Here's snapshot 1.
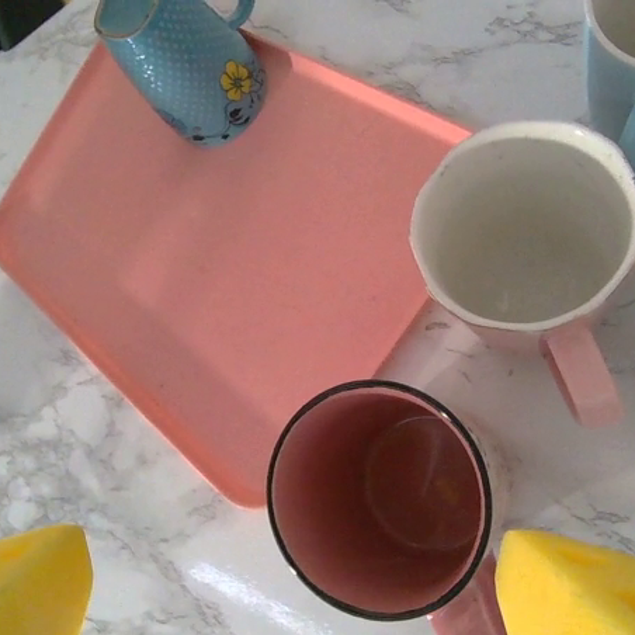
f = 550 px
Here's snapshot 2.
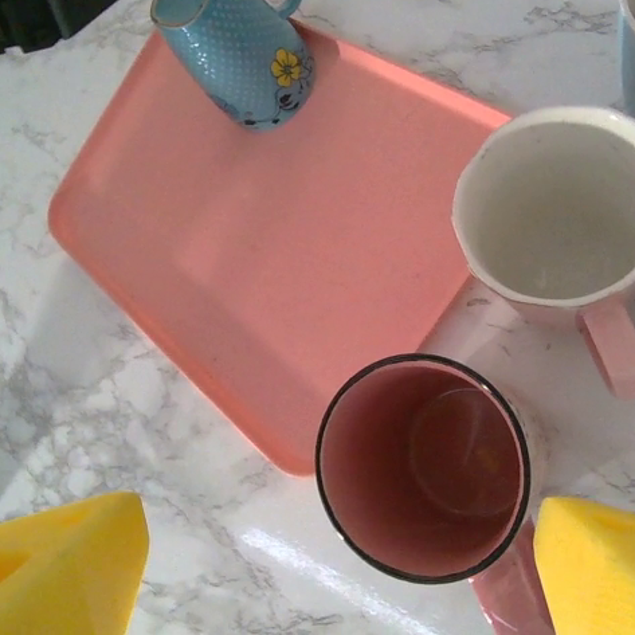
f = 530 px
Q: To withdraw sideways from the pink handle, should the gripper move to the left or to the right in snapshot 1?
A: left
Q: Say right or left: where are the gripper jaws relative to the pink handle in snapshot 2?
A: left
